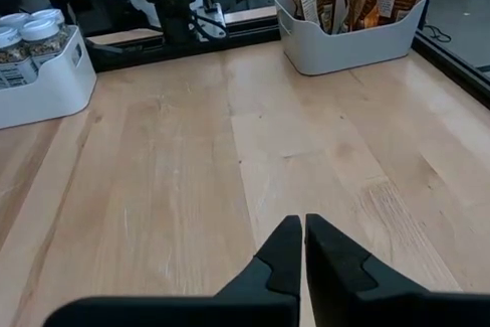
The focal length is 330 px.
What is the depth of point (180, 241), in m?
0.289
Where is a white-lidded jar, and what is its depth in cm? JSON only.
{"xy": [41, 33], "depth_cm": 41.7}
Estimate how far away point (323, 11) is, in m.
0.493
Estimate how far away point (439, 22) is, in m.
2.646
